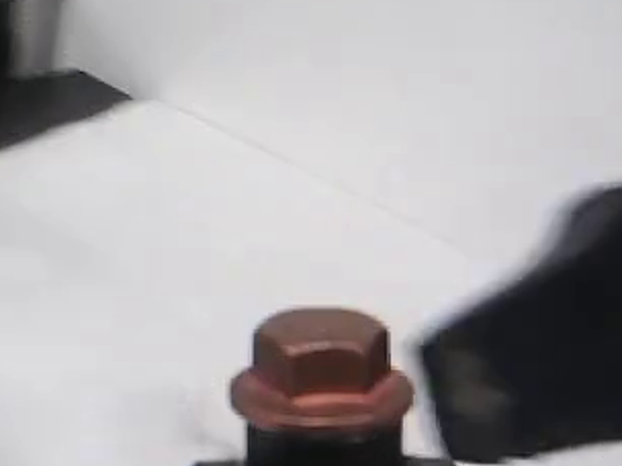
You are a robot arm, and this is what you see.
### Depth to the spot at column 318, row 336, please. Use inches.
Maybe 4.1 in.

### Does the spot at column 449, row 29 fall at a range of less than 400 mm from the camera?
Nope

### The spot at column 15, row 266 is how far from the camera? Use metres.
Approximately 0.567 m.

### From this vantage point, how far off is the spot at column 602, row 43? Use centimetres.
Roughly 65.6 cm from the viewpoint.

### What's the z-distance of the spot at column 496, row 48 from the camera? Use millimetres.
Close to 696 mm.

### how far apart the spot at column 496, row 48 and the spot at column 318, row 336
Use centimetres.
The distance is about 62.0 cm.

